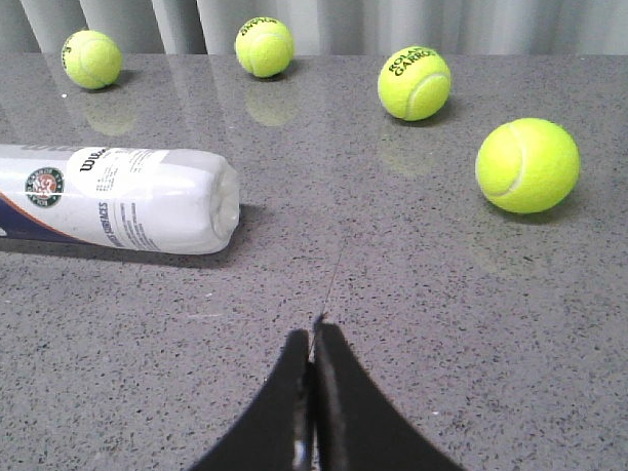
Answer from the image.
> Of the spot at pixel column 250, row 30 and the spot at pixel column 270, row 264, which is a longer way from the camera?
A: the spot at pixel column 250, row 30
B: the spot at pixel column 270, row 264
A
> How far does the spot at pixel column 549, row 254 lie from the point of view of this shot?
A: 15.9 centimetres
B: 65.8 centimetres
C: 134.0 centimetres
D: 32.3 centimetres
D
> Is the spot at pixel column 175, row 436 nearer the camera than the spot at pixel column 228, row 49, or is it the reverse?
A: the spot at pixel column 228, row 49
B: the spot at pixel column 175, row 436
B
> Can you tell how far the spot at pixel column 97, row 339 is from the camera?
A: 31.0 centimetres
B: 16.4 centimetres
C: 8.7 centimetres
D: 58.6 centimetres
A
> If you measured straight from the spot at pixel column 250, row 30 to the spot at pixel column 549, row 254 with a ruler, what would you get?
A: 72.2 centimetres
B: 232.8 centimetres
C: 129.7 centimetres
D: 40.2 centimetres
D
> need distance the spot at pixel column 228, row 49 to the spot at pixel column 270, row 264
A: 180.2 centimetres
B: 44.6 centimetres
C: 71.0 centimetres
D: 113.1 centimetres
B
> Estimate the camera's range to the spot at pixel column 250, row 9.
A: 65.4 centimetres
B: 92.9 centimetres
A
